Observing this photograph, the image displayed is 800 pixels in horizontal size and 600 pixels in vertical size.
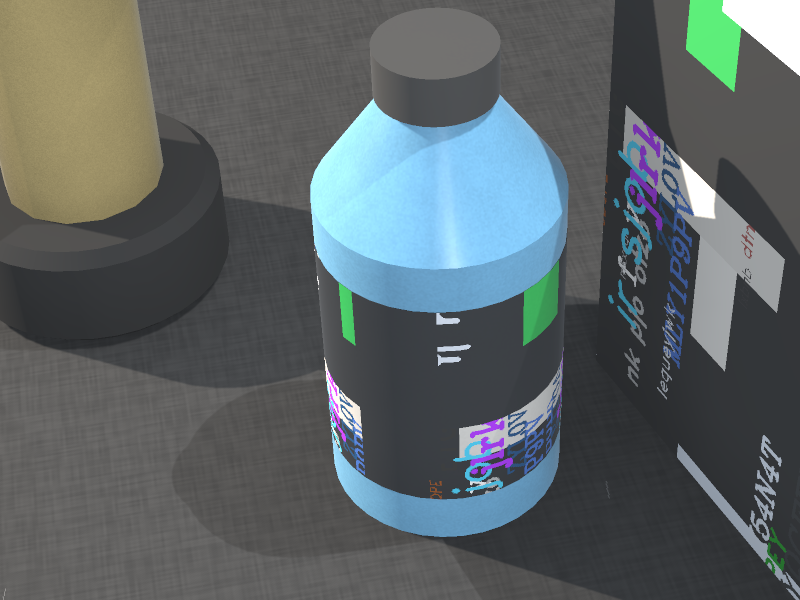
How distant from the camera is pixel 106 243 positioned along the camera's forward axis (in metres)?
0.498

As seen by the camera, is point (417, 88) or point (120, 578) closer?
point (417, 88)

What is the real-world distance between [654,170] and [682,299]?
0.114 feet

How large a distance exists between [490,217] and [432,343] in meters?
0.036

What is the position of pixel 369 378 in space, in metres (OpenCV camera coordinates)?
(-0.008, 0.020, 0.424)

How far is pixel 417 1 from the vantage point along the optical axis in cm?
65.8

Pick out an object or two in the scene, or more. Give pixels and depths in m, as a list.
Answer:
- bottle (442, 286): 0.396 m

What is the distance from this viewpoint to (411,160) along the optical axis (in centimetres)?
39.0

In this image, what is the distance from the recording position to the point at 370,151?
396 millimetres

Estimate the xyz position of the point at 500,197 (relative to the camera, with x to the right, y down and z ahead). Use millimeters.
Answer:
(23, -24, 394)

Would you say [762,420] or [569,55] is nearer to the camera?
[762,420]

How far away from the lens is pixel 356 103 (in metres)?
0.607

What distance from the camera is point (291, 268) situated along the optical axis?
540mm

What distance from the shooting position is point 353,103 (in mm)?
608

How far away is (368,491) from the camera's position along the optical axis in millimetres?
454

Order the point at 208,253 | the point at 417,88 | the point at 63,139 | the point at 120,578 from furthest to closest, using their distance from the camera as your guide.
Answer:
the point at 208,253 → the point at 63,139 → the point at 120,578 → the point at 417,88

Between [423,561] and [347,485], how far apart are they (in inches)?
1.25

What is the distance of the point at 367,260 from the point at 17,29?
5.21 inches
